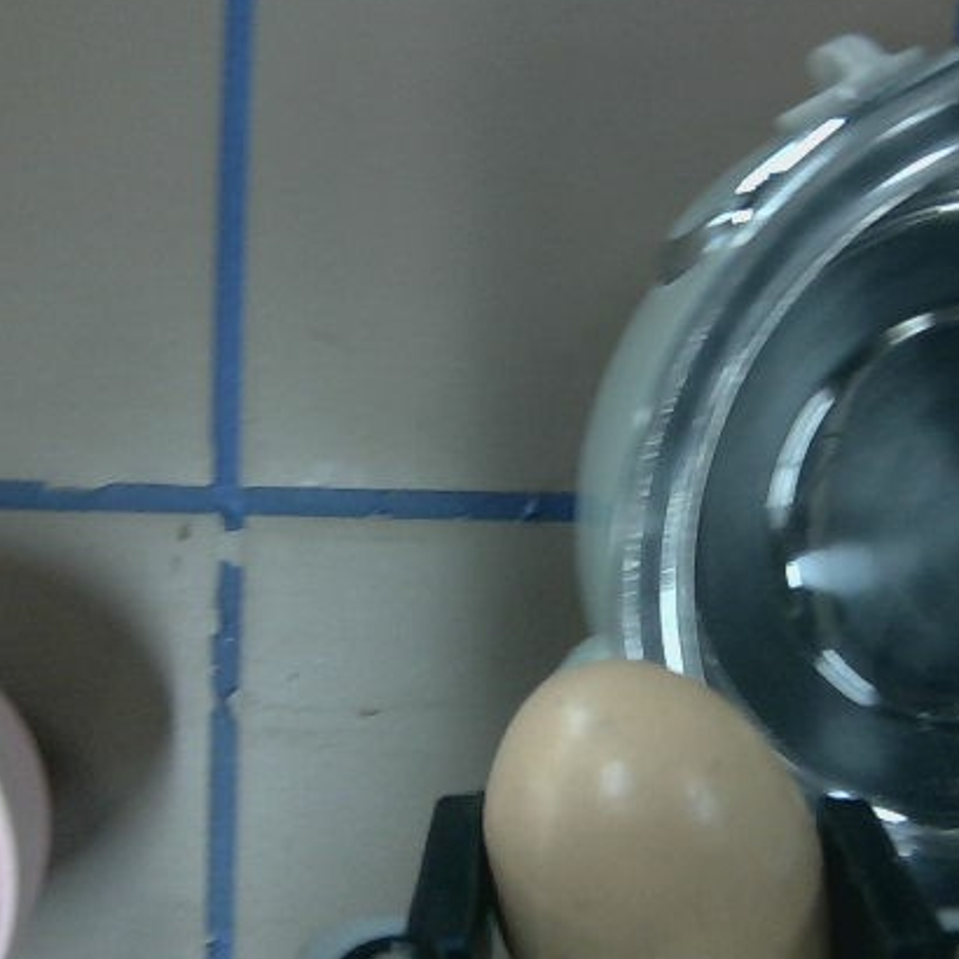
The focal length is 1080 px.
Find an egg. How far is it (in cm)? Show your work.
Pixel: (646, 824)
Endpoints: (487, 846), (817, 846)
Span in pixels = 817 − 487 = 330 px
Real span ≈ 4.1 cm
Depth = focal length × real span / span in pixels = 1080 × 4.1 / 330 = 13.4 cm
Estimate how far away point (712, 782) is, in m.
0.131
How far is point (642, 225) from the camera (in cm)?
36.6
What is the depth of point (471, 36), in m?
0.360
